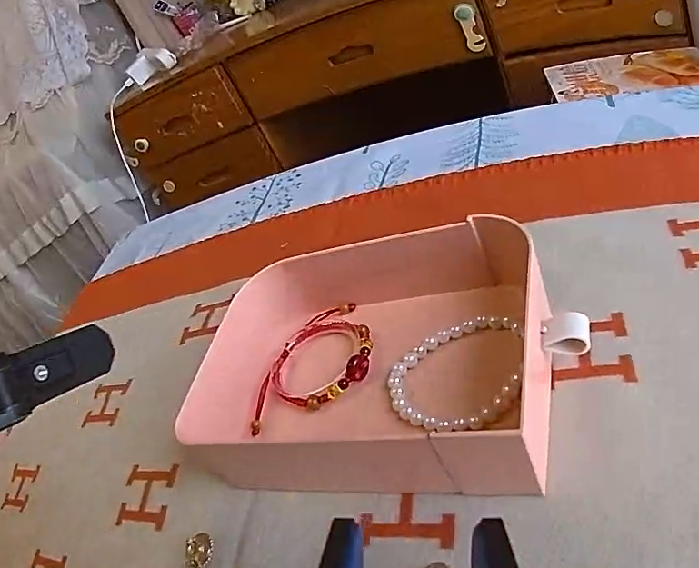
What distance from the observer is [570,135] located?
40.2cm

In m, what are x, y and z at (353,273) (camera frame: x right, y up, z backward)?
(0.002, 0.006, -0.328)

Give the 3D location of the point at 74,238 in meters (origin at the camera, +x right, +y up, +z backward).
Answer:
(-0.720, 0.146, -1.339)

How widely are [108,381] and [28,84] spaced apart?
3.824ft

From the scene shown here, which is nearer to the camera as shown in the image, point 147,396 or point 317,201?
point 147,396

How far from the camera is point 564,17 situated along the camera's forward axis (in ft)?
2.650

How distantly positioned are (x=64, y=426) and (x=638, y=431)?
0.425 meters

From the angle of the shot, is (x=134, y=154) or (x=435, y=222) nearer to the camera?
(x=435, y=222)

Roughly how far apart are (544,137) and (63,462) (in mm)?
454

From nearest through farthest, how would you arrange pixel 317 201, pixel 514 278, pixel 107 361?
pixel 107 361 < pixel 514 278 < pixel 317 201

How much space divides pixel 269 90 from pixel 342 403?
90.9 cm

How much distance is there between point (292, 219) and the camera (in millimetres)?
474

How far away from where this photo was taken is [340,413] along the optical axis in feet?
0.941

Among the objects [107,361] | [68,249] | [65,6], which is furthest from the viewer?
[68,249]

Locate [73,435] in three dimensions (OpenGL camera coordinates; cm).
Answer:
(-22.7, -11.1, -39.9)

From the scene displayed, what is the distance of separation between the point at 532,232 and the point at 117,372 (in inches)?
13.21

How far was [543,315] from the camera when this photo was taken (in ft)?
0.813

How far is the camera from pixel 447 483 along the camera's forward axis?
21.9 centimetres

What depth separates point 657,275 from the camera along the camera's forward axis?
26.4 centimetres

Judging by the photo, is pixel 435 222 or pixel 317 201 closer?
pixel 435 222

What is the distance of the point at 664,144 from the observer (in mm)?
344

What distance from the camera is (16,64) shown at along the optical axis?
1.191m

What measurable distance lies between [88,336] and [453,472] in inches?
5.92
